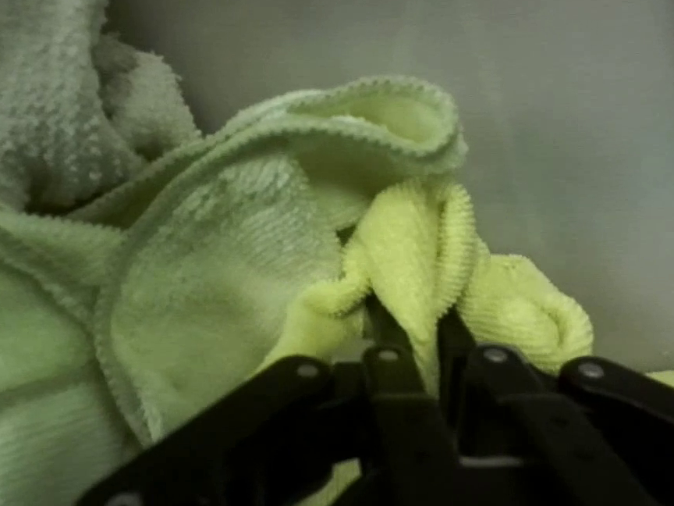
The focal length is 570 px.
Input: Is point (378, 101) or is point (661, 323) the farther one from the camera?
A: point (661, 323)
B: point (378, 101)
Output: A
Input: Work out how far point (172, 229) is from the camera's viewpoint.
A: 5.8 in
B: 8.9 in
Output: A
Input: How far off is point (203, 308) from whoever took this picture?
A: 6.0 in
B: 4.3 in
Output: A
